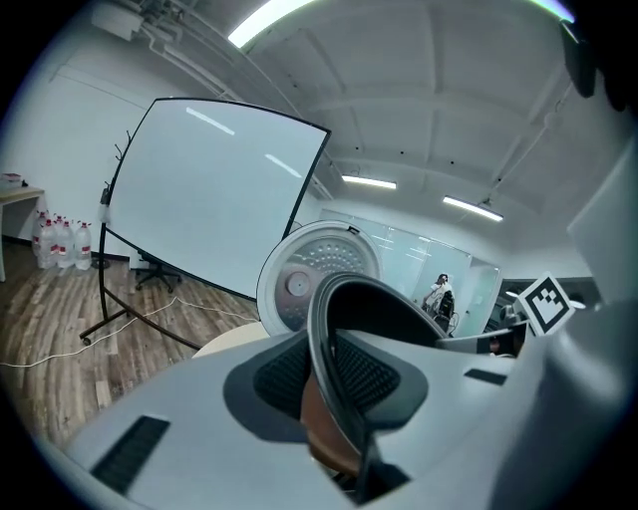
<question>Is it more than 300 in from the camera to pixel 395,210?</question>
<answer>no</answer>
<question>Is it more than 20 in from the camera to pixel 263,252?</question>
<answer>yes</answer>
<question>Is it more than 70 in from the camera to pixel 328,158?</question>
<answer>yes</answer>
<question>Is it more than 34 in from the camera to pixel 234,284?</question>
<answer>no</answer>
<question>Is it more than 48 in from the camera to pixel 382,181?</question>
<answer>yes</answer>
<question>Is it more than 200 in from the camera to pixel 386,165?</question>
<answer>no</answer>
